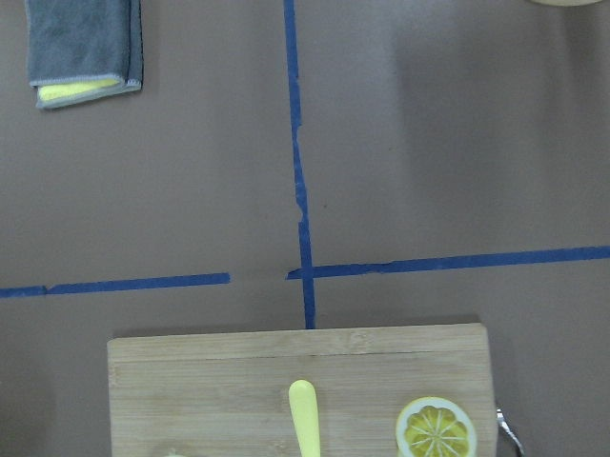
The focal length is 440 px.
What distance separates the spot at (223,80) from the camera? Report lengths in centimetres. ~41.3 centimetres
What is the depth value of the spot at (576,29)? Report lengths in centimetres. ~35.3 centimetres
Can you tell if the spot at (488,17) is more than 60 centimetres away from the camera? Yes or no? no
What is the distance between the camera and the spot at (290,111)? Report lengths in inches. ~15.7 inches
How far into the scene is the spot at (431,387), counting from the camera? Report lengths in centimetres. ~34.4 centimetres
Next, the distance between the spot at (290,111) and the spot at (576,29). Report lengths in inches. ~9.5 inches
